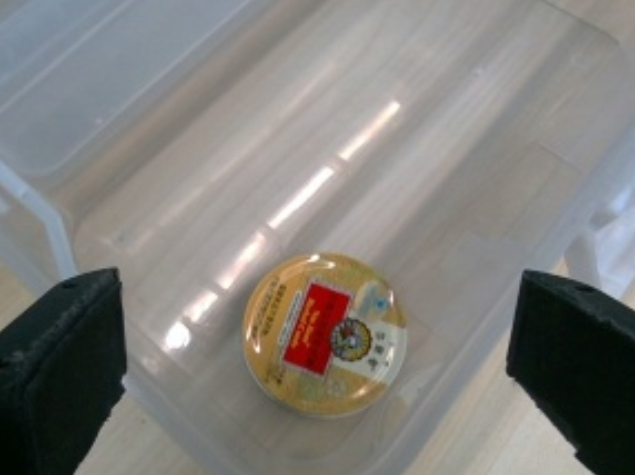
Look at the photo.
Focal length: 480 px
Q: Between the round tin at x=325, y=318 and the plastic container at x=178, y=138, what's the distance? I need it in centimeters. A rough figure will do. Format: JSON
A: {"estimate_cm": 14}
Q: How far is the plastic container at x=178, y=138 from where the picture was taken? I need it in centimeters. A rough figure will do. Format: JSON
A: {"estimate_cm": 27}
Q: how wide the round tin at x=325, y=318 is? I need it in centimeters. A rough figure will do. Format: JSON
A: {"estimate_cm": 7}
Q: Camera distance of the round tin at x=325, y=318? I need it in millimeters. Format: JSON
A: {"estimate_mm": 207}
